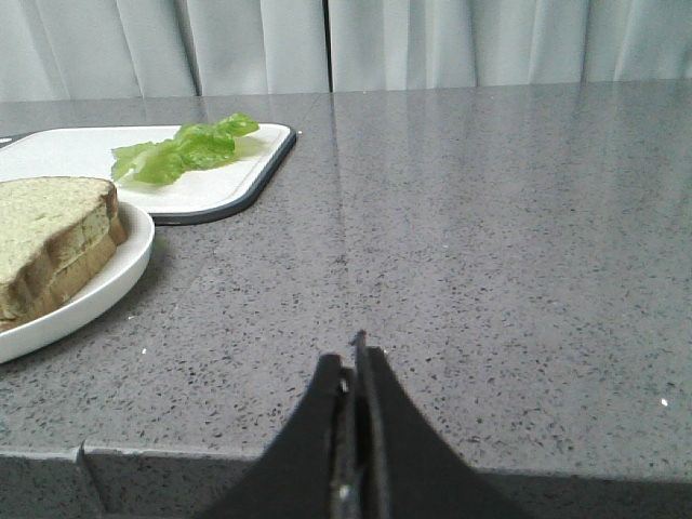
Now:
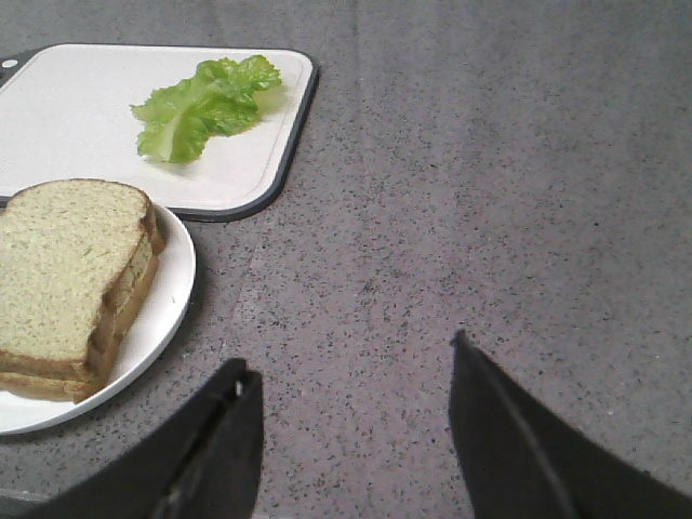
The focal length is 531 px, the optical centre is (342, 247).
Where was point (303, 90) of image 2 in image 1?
[280, 142]
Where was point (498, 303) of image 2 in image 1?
[479, 265]
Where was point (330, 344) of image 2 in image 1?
[295, 301]
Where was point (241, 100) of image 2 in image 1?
[219, 136]
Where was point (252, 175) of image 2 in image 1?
[224, 191]
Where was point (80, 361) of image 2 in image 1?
[5, 284]
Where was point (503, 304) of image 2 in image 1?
[483, 265]
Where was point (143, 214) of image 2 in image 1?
[105, 192]
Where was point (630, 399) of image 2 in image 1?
[637, 326]
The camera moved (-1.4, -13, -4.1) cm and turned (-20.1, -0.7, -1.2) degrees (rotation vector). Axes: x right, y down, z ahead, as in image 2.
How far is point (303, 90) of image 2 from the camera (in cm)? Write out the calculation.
Same point in image 1: (280, 142)
Lens distortion: small
Corrected for the turn = (280, 142) rotated by (20.1, 0.7, 1.2) degrees = (283, -77)
Parallax in y = -77 - 90 = -167 px
Pixels from centre = -77 - 247 = -324 px
Depth = (focal length · move down - pixels from centre · move ahead) / parallax = (531 · (-13) - (-324) · (-4.1)) / (-167) = (-6903 - 1328.4) / (-167) = -8231.4 / (-167) = 49.3 cm
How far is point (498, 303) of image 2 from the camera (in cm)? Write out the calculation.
Same point in image 1: (479, 265)
Lens distortion: small
Corrected for the turn = (479, 265) rotated by (20.1, 0.7, 1.2) degrees = (495, 76)
Parallax in y = 76 - 303 = -227 px
Pixels from centre = 76 - 247 = -171 px
Depth = (focal length · move down - pixels from centre · move ahead) / parallax = (531 · (-13) - (-171) · (-4.1)) / (-227) = (-6903 - 701.1) / (-227) = -7604.1 / (-227) = 33.5 cm
